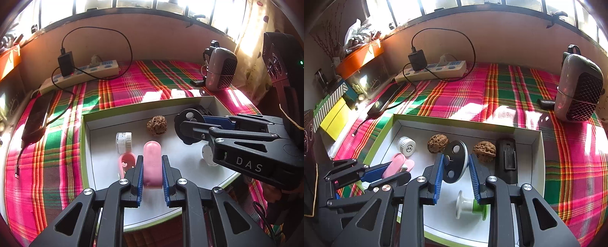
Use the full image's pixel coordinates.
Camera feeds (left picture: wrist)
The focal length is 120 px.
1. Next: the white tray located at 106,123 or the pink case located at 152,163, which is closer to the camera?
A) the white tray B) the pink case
B
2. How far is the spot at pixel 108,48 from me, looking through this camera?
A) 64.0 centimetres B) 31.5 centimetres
B
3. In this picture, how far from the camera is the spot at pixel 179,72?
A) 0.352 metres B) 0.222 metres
A
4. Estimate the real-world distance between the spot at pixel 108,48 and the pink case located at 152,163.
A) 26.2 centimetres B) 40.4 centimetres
B
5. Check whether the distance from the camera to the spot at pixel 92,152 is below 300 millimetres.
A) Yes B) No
A
